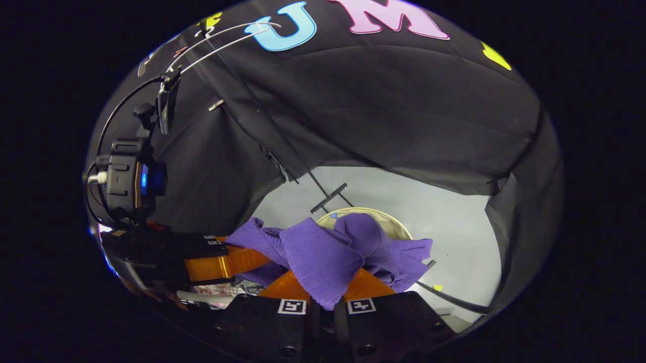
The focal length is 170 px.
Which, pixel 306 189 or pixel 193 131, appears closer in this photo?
pixel 193 131

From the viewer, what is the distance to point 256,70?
533 mm

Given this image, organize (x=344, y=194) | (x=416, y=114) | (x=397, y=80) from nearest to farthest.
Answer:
(x=397, y=80) → (x=416, y=114) → (x=344, y=194)

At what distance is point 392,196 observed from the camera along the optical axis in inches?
34.04

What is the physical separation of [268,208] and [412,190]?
103.6cm

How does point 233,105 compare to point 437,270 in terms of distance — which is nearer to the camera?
point 437,270

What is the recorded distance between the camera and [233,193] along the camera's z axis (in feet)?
3.490

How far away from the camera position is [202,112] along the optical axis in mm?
653

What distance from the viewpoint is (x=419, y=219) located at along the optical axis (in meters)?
0.723

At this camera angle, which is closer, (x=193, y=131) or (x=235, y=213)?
(x=193, y=131)

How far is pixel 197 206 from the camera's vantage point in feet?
2.769

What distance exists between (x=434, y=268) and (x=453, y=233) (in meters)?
0.224

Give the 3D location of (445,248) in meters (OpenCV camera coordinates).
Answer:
(0.591, 0.351, 0.568)

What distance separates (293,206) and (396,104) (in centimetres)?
95.0

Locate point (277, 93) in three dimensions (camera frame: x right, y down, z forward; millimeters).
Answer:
(-236, -530, 662)

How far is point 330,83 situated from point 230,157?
32.33 inches

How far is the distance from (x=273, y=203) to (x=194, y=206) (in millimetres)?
623

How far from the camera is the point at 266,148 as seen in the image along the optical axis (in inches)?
44.13

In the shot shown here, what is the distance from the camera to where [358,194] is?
97.3cm

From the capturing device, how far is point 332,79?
506 millimetres

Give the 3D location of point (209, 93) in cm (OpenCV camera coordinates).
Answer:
(-68.8, -62.4, 61.5)

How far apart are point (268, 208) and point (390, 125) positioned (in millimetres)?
1062

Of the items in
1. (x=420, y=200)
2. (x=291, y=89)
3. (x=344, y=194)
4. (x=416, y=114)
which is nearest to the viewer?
(x=416, y=114)
